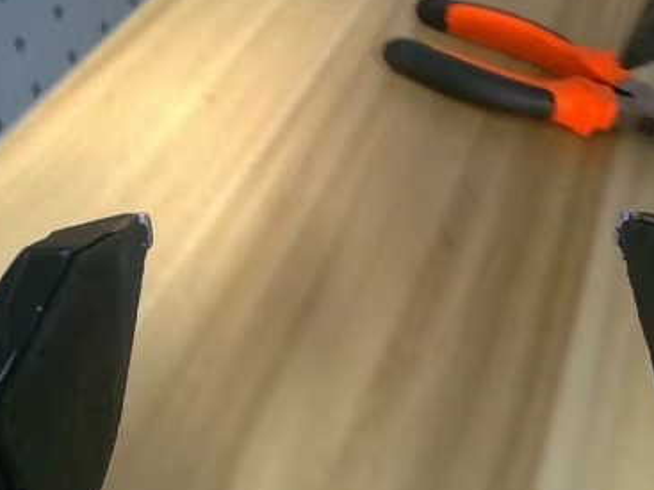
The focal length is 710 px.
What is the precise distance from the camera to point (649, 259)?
10.0 cm

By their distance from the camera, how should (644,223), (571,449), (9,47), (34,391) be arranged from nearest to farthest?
(34,391), (644,223), (571,449), (9,47)

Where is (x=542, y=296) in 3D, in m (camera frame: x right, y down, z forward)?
(0.081, 0.019, 0.267)

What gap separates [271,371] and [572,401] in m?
0.103

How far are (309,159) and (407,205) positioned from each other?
4.7 centimetres

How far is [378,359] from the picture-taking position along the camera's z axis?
252mm

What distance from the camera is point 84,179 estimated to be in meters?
0.288

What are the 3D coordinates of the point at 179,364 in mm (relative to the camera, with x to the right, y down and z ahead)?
(-51, 41, 249)

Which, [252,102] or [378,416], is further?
[252,102]

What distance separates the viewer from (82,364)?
0.258 ft

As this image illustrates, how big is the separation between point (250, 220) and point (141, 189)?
0.154ft

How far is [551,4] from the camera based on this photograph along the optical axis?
0.370 m

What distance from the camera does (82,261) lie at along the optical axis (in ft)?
0.263

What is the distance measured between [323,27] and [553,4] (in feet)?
0.421

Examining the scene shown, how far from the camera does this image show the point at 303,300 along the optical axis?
0.865ft

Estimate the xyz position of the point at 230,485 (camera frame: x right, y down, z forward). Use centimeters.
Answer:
(-3.0, 7.6, 22.9)

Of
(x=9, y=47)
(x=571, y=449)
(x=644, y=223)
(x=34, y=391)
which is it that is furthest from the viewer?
(x=9, y=47)

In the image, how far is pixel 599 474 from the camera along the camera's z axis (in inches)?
8.99

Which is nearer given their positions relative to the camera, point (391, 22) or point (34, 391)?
point (34, 391)

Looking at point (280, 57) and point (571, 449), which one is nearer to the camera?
point (571, 449)

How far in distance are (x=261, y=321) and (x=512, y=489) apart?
0.101 meters

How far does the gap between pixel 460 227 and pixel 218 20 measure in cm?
16.8

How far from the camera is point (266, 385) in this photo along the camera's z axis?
9.69 inches
